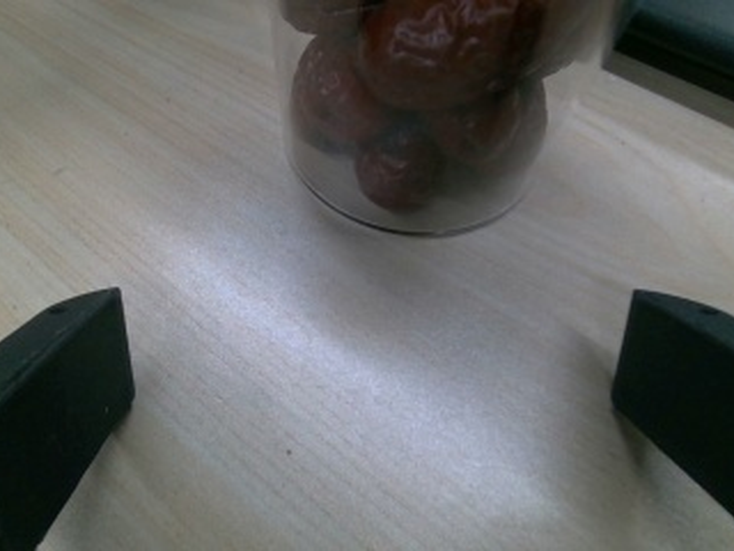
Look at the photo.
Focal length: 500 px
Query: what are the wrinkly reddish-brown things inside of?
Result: a clear container
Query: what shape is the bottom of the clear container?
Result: round, like a circle
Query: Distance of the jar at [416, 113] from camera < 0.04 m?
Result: no
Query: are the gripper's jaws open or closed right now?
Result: the jaws are open, with a wide gap between them.
